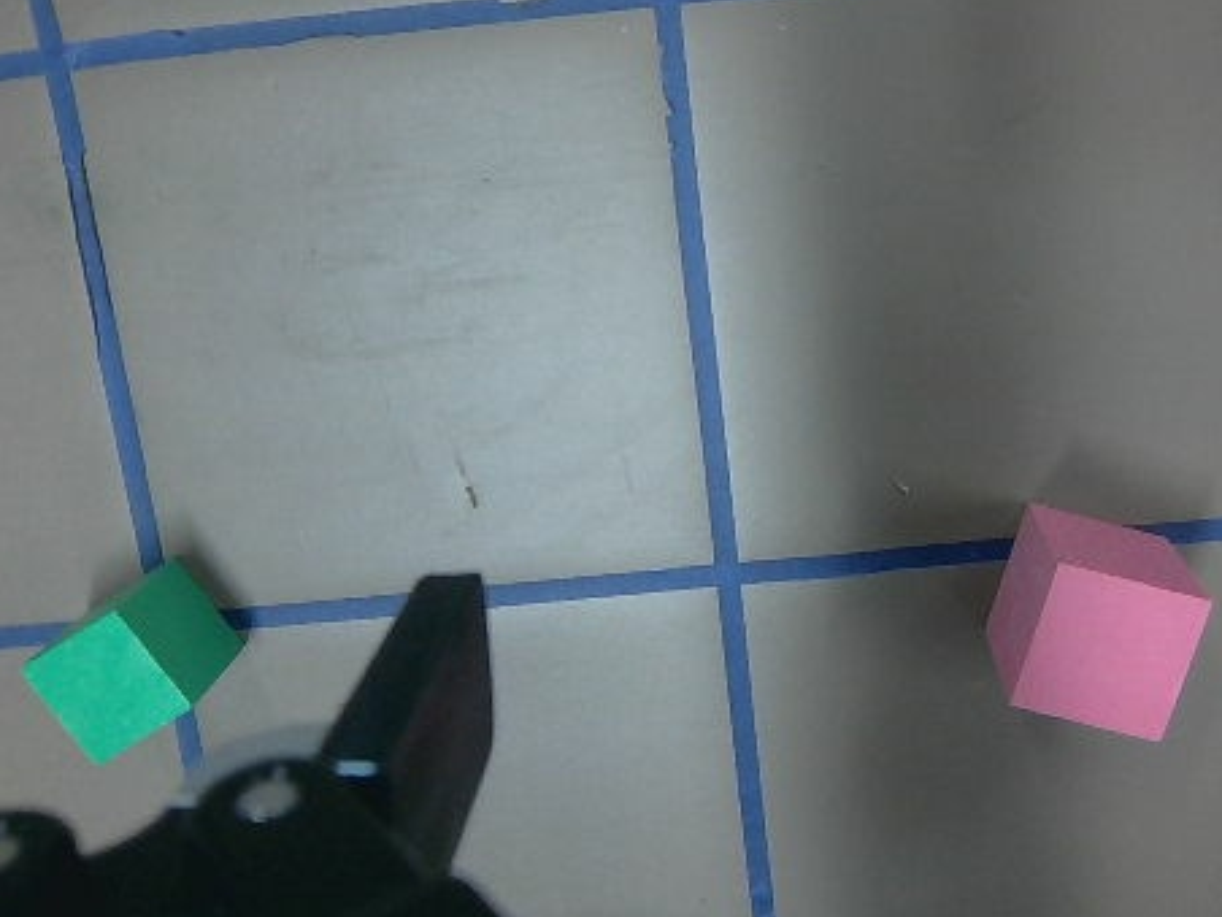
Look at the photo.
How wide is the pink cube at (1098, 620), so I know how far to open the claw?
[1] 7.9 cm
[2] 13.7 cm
1
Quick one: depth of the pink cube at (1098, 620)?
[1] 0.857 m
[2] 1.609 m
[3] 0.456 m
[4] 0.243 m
3
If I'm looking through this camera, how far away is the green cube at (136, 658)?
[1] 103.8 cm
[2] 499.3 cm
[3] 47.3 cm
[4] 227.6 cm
3
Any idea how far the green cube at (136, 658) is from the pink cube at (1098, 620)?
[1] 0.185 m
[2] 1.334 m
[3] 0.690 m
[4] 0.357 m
4
